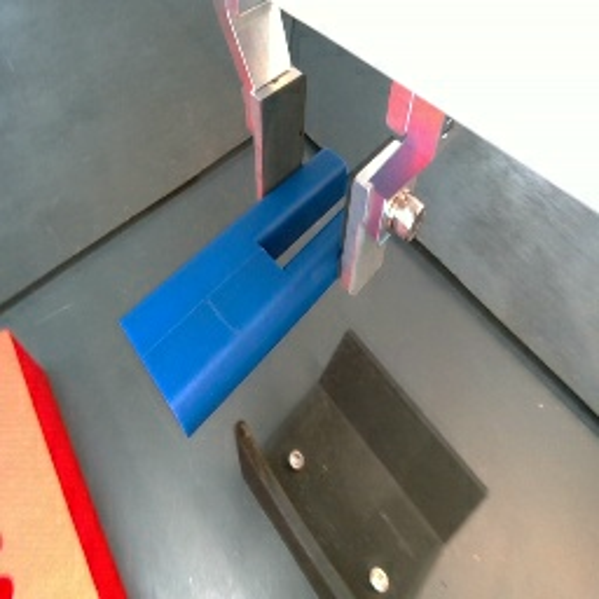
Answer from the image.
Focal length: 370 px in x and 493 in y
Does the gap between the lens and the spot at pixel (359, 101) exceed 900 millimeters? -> nope
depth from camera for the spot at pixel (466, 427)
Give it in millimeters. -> 283 millimeters.
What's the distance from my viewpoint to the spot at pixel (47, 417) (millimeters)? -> I'd say 236 millimeters.
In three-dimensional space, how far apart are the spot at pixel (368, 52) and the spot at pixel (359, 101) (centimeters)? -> ~31.9 centimeters
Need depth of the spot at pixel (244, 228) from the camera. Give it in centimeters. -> It's 14.1 centimeters away.
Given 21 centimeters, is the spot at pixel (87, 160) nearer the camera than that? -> nope
